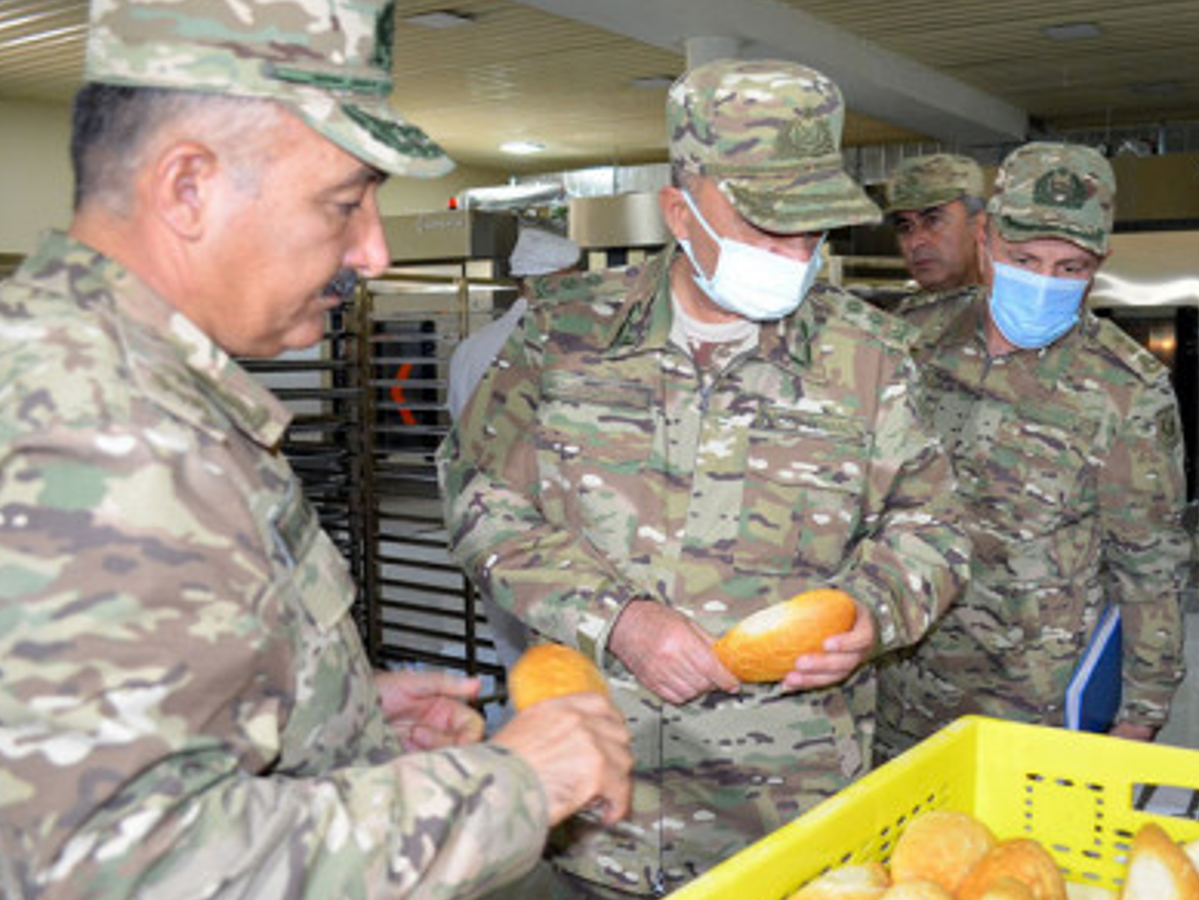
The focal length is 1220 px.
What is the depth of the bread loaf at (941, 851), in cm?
119.4
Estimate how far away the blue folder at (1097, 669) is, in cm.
257.4
